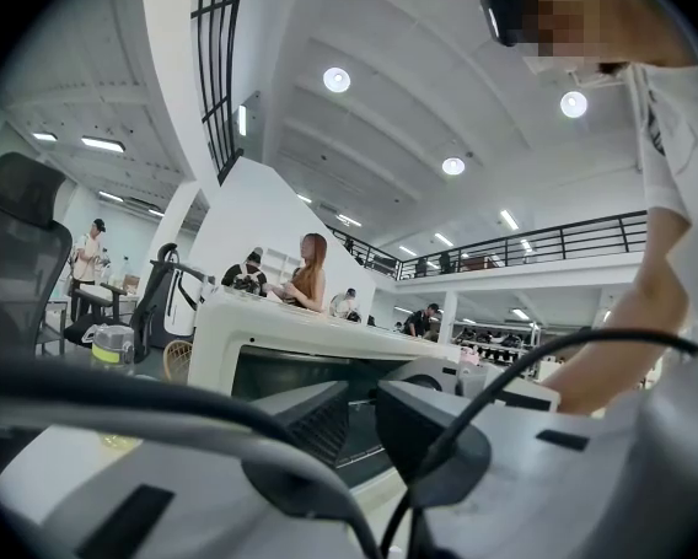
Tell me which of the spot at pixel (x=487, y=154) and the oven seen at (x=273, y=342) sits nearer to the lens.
The oven seen at (x=273, y=342) is nearer.
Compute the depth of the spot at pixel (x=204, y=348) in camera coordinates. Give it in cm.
9.1 centimeters, roughly.
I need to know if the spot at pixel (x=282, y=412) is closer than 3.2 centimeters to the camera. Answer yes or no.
No.
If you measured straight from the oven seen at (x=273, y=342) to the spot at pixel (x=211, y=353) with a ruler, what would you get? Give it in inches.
That's roughly 1.6 inches.
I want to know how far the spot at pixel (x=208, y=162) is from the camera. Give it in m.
Maybe 2.369 meters.
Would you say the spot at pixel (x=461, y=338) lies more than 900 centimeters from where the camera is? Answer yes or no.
No.
